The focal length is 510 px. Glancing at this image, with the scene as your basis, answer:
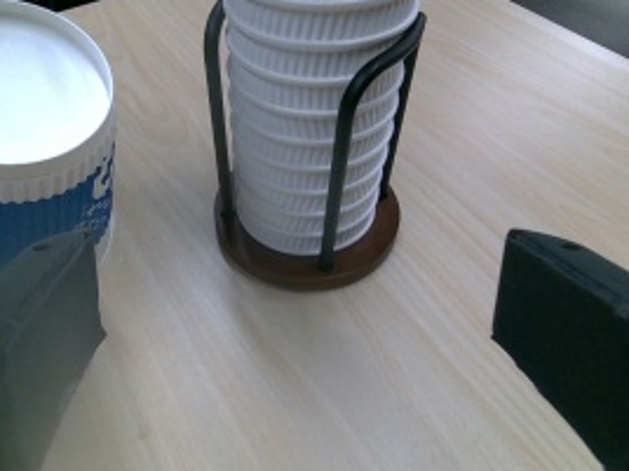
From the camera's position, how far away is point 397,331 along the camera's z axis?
264 mm

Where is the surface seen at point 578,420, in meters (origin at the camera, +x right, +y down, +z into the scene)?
(0.040, 0.028, 0.084)

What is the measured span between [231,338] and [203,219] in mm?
83

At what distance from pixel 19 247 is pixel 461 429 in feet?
0.641

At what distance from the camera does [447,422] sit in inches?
9.31

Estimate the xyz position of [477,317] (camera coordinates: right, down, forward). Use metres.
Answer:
(0.082, 0.042, 0.273)

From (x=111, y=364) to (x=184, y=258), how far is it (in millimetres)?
71

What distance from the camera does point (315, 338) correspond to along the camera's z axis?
25.8 cm

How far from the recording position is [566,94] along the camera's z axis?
1.320 ft

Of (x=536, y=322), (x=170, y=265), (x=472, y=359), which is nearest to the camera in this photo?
(x=536, y=322)

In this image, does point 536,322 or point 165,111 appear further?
point 165,111

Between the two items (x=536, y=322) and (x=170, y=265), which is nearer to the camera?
(x=536, y=322)

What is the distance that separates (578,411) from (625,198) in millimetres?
295

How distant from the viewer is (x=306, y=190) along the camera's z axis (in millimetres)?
239

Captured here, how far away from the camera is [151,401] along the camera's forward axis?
230 mm

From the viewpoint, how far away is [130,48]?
41.9 centimetres

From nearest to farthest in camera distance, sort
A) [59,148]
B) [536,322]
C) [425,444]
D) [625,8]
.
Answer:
[536,322], [59,148], [425,444], [625,8]

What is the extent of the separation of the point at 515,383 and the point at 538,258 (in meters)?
0.184

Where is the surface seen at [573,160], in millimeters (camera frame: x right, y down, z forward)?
(167, -49, 354)

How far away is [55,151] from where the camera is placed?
0.130m

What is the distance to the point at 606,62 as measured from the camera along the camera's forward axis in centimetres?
43.2

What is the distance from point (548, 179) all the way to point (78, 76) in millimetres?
294
